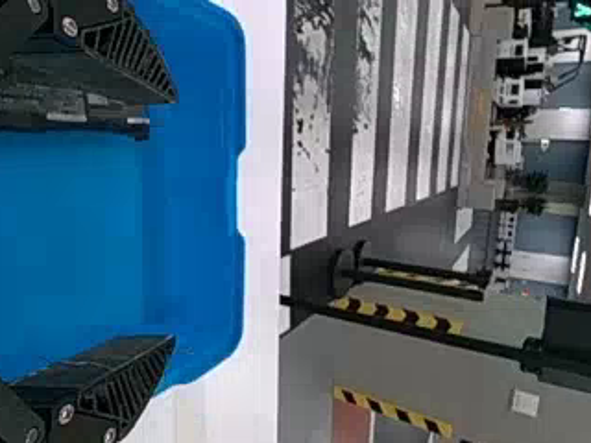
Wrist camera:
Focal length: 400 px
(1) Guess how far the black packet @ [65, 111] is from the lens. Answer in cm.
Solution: 28 centimetres.
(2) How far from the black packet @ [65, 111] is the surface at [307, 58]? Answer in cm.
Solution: 189 centimetres.
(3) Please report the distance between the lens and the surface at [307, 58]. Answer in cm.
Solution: 200 centimetres.
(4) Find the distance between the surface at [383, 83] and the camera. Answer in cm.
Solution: 290 centimetres.
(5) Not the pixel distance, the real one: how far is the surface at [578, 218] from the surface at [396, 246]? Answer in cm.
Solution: 820 centimetres.
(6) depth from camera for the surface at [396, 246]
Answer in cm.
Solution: 364 centimetres.
